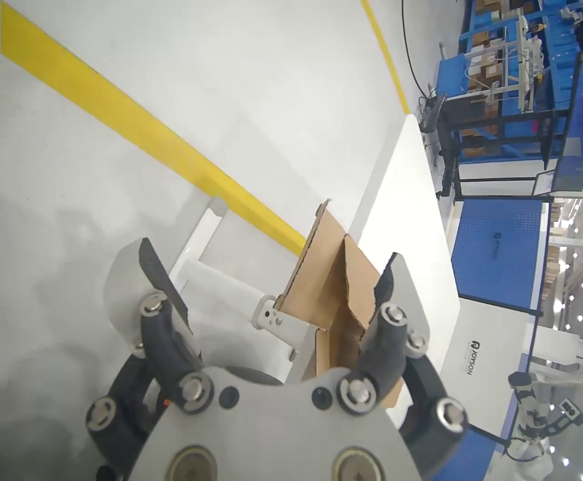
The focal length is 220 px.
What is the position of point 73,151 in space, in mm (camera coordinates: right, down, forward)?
(-479, -217, 476)

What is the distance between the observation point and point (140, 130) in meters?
0.56

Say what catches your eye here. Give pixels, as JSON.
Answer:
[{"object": "flattened carton", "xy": [328, 273]}]

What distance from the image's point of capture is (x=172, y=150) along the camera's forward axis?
24.53 inches

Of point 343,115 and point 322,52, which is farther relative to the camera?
point 343,115

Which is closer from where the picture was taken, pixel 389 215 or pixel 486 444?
pixel 389 215

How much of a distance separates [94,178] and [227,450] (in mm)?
671

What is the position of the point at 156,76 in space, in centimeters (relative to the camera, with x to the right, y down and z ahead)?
(-33.5, -46.2, 56.9)

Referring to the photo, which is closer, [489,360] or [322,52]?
[322,52]

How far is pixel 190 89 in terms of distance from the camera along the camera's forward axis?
63.3 centimetres

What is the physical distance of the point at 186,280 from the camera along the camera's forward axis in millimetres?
665

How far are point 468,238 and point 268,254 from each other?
3.45 m

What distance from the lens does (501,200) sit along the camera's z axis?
2.88 m

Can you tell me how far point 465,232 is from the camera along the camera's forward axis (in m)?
3.04

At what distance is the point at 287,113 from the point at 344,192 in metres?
0.55

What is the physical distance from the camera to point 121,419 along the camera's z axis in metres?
0.06

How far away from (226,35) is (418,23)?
7.063 feet

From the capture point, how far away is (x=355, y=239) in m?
0.21
